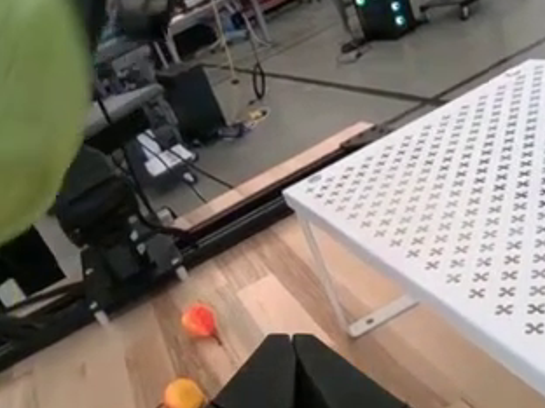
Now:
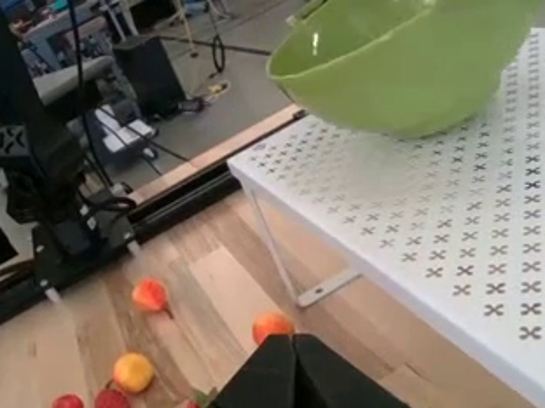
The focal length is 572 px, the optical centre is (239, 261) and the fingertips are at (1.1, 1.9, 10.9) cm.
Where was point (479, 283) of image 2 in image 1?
[521, 303]
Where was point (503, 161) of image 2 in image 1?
[544, 190]
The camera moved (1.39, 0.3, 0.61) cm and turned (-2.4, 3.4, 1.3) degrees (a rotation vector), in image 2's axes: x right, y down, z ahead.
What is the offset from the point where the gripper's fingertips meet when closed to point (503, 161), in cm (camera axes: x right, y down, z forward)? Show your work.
Same point in image 1: (544, 190)
Lens distortion: small
With the camera's turn undone = (544, 190) rotated by (2.4, -3.4, -1.3) degrees = (502, 162)
Shift in x = 502 - 503 = -1 px, too small to triangulate
Depth by eye ≈ 26.6 cm
Right of the camera = (x - centre x) * depth / focal length = (503 - 239) * 26.6 / 572 = 12.3 cm
Down from the camera = (y - centre y) * depth / focal length = (161 - 261) * 26.6 / 572 = -4.7 cm
Offset = (right, down, depth) - fingertips = (12.3, -4.7, 26.6) - (1.1, 1.9, 10.9) = (11.2, -6.6, 15.7) cm
Is that point where the fingertips would close? no
